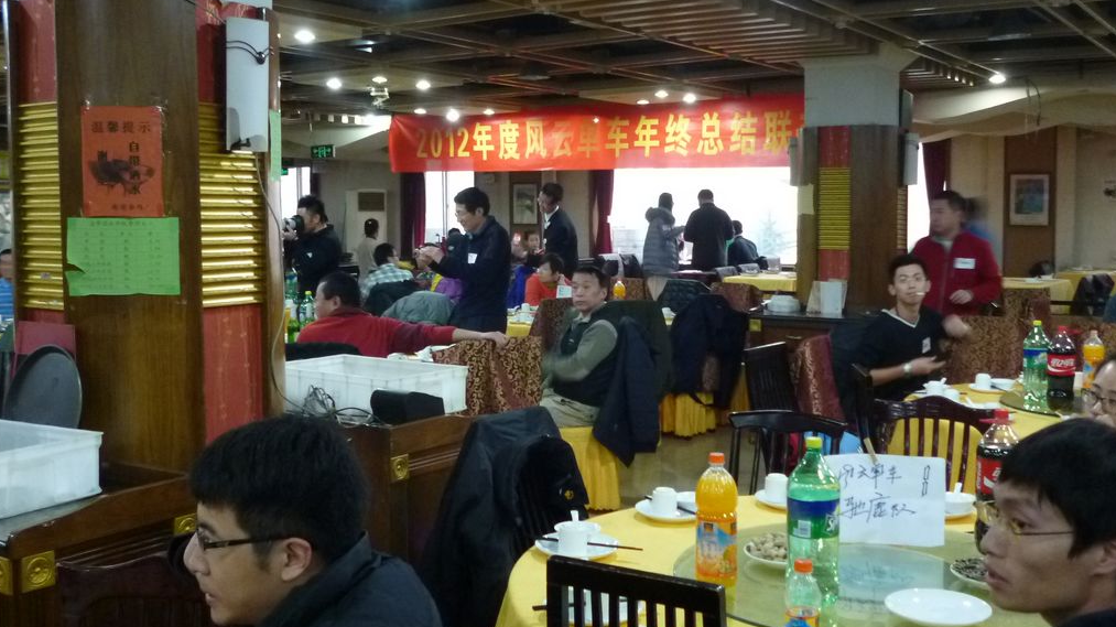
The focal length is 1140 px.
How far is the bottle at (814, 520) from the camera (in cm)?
232.4
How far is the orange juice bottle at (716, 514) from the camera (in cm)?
241.2
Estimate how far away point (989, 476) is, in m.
2.60
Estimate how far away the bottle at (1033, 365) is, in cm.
450.4
